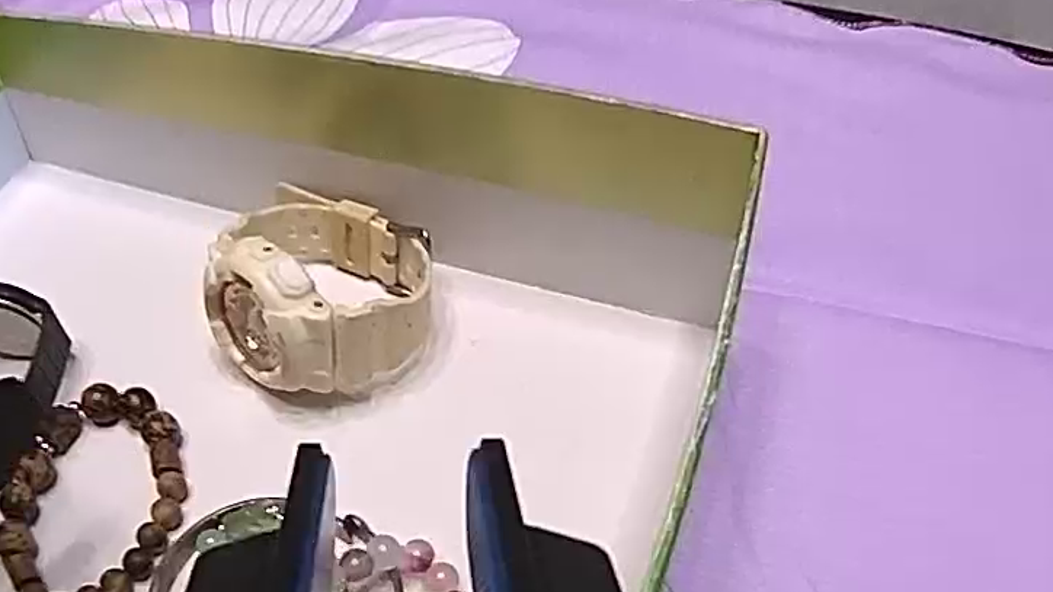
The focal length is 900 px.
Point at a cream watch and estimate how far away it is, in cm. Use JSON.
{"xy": [277, 325], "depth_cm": 22.5}
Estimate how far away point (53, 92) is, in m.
0.308
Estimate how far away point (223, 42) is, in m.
0.258
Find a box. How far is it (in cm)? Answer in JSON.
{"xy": [74, 160], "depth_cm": 33.2}
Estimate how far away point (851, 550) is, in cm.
19.8
